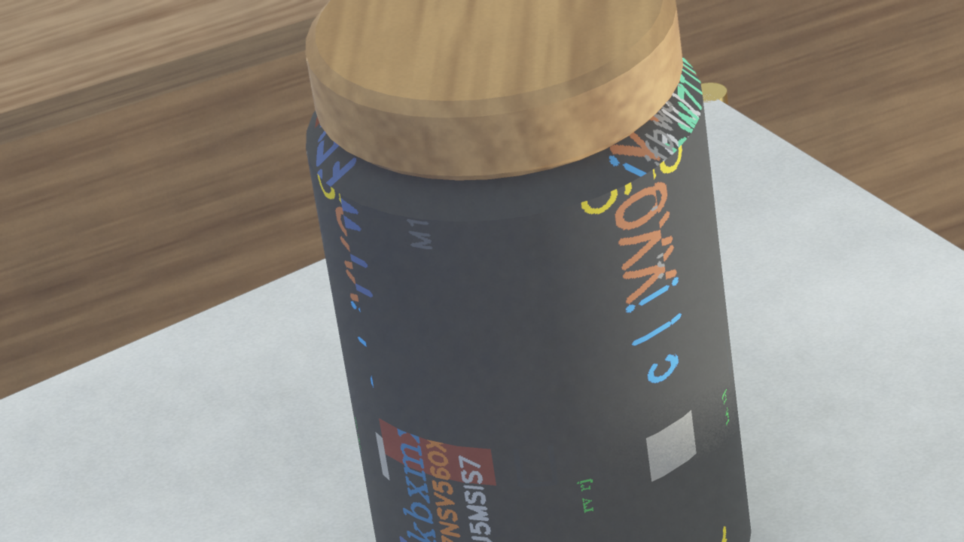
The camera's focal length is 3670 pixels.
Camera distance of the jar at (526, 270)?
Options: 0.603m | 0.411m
0.603m
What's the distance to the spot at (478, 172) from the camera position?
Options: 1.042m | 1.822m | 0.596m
0.596m
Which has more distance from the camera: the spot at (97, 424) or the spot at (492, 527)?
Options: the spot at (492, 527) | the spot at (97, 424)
the spot at (97, 424)
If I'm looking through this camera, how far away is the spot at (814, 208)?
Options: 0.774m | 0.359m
0.774m
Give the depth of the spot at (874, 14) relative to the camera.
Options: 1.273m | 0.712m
1.273m
